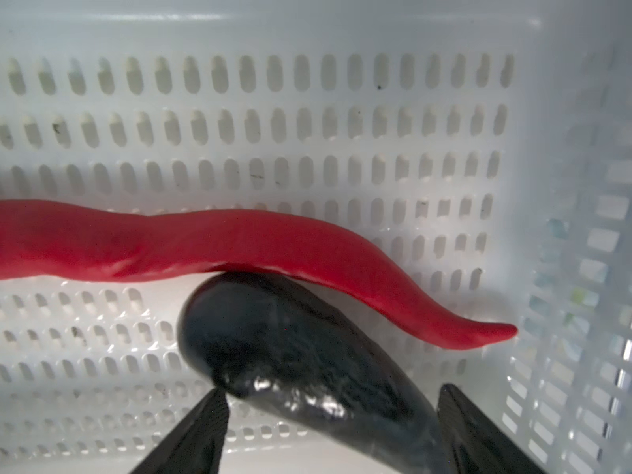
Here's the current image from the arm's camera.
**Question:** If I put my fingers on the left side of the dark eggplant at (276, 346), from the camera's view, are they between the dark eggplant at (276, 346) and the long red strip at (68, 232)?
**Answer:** yes

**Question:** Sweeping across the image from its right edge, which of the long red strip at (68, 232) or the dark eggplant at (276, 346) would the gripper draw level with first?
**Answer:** the dark eggplant

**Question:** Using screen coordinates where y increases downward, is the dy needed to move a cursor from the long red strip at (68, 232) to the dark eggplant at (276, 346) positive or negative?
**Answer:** positive

